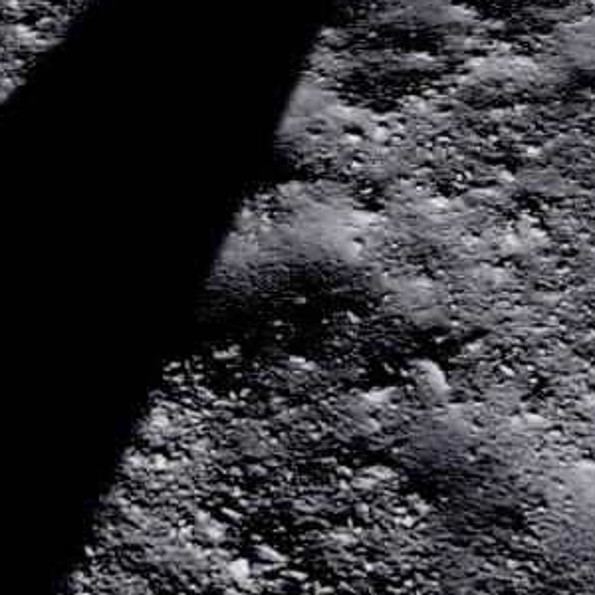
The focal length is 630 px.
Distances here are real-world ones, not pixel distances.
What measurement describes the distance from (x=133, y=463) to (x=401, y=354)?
1.25 m

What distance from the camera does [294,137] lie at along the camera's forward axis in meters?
3.60

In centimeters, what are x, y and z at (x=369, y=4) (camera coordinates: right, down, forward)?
(47, -182, 396)

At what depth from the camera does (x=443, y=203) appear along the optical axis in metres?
3.14

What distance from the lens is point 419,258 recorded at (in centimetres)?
303

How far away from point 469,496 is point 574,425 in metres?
0.52

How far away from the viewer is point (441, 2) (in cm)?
381

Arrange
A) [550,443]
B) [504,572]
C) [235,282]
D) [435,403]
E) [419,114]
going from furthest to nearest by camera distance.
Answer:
[419,114] > [235,282] > [435,403] > [550,443] > [504,572]

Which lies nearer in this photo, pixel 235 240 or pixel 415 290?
pixel 415 290

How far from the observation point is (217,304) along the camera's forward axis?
10.3 feet

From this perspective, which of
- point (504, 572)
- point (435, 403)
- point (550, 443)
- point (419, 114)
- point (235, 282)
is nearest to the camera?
point (504, 572)

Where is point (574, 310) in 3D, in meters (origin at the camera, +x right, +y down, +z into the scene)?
(1.24, 0.06, 2.70)

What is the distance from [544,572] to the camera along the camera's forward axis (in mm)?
2266

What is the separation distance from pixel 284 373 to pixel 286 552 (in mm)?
763

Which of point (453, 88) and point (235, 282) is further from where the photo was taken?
point (453, 88)

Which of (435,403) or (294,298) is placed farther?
(294,298)

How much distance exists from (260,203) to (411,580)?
2.00 metres

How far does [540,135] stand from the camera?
317 centimetres

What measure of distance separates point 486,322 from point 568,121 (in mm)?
1221

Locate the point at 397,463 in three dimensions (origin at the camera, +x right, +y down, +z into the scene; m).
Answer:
(0.43, 0.69, 2.59)

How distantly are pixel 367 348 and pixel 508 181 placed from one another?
112 cm

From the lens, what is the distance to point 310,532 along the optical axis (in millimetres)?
2524

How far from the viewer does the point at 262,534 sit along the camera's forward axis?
2562mm
